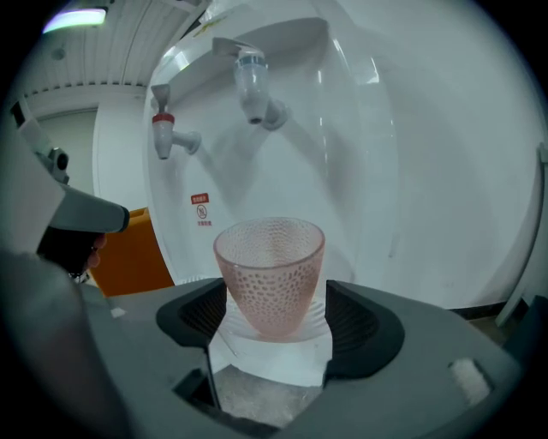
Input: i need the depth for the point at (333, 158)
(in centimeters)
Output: 10.5 centimeters
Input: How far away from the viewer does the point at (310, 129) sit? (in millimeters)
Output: 102 millimeters
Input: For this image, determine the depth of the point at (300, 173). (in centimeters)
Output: 11.6 centimeters
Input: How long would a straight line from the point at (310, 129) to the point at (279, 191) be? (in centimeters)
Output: 6.6 centimeters
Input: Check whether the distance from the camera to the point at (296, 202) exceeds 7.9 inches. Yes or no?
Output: no
